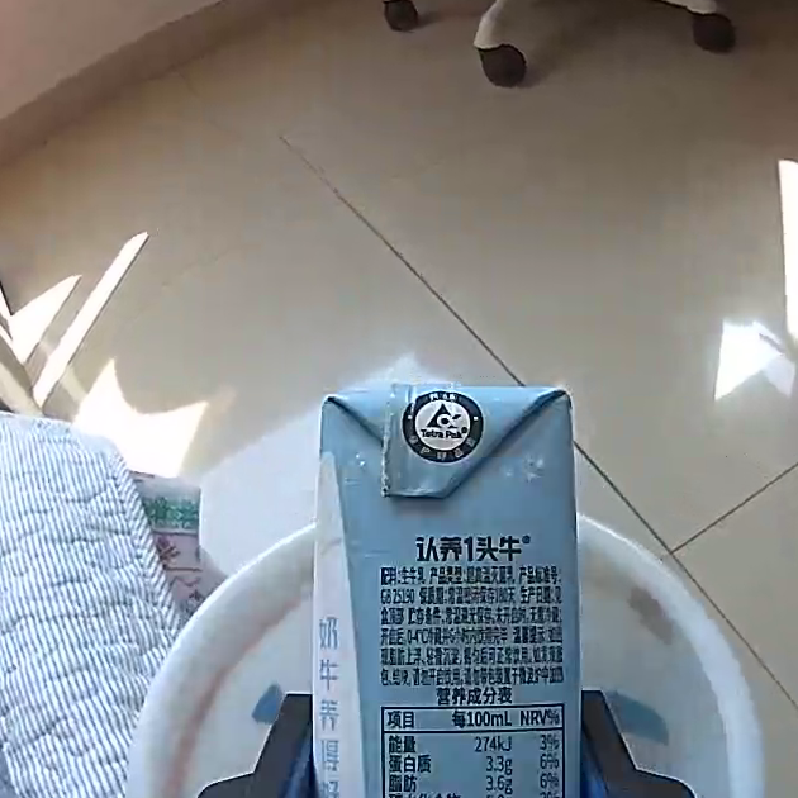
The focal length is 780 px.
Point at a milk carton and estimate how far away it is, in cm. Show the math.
Position in the image: (443, 521)
Endpoints: (316, 782), (579, 782)
Size in the image = 579 - 316 = 263 px
Real size ≈ 3.5 cm
Distance from the camera = focal length × real size / size in the image = 780 × 3.5 / 263 = 10.4 cm
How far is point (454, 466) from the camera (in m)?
0.104
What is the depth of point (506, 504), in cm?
10.3
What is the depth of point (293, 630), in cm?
27.5
